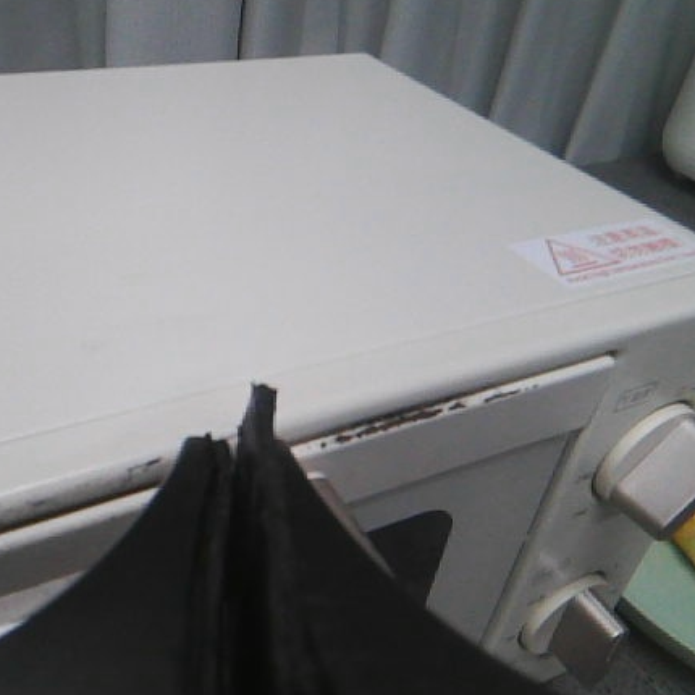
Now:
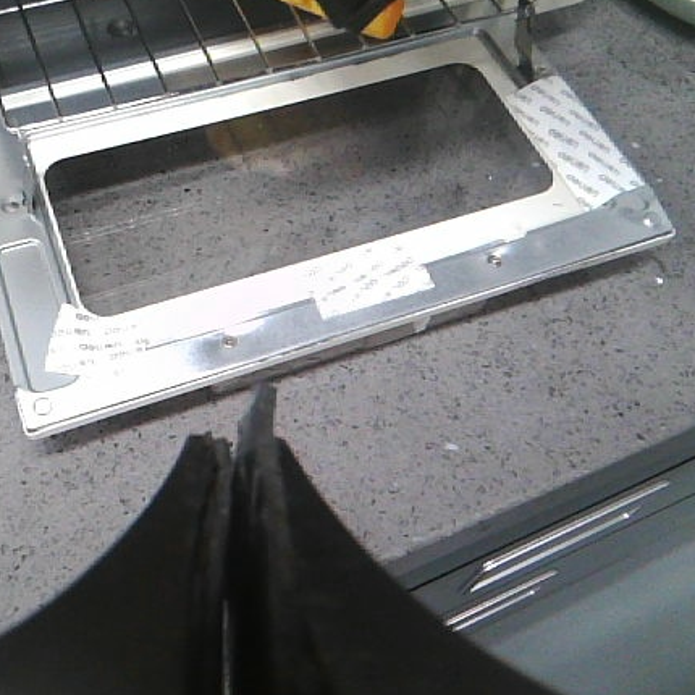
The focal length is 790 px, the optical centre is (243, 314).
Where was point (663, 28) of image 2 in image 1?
[668, 674]
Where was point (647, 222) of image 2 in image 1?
out of view
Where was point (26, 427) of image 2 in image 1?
out of view
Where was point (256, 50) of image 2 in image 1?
out of view
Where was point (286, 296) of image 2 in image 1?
out of view
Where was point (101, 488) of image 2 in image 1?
out of view
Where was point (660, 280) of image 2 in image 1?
out of view
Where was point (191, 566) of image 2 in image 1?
on the gripper
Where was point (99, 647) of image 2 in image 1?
on the gripper
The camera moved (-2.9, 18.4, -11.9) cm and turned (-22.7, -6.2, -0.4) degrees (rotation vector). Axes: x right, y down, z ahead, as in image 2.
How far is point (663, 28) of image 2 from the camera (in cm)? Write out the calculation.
Match in image 1: (668, 674)
Lens distortion: small
Corrected for the turn = (668, 674) rotated by (22.7, 6.2, 0.4) degrees = (737, 353)
Disparity in y = 353 − 28 = 325 px
Pixels from centre = 353 − 314 = 39 px
Depth = (focal length × move down − pixels from centre × move ahead) ÷ disparity = (790 × 18.4 − 39 × (-11.9)) ÷ 325 = (14536 − (-464.1)) ÷ 325 = 15000.1 ÷ 325 = 46.2 cm
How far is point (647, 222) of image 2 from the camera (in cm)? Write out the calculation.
Match in image 1: out of view, so can't triangulate
Estimated depth ≈ 34.5 cm
